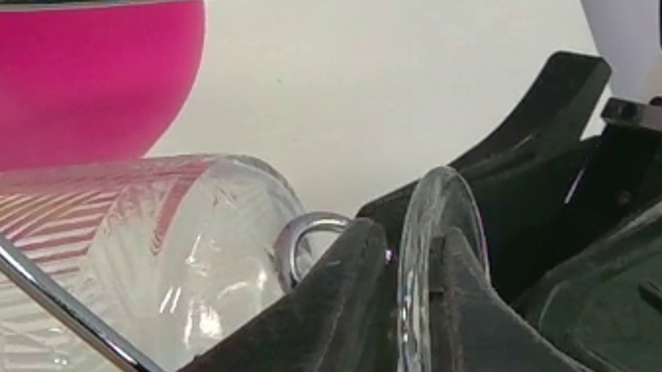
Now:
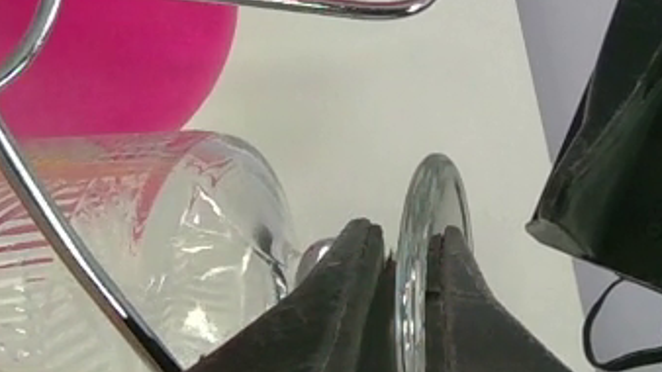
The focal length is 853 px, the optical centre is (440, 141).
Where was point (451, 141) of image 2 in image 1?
hidden
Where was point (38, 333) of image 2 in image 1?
out of view
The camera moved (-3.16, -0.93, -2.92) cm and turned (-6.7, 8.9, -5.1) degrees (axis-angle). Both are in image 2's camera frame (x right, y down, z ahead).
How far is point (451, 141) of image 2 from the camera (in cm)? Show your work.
In image 1: hidden, so can't triangulate
Depth by eye ≈ 85.9 cm
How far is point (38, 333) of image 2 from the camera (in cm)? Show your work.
In image 1: out of view, so can't triangulate
Depth by eye ≈ 15.3 cm
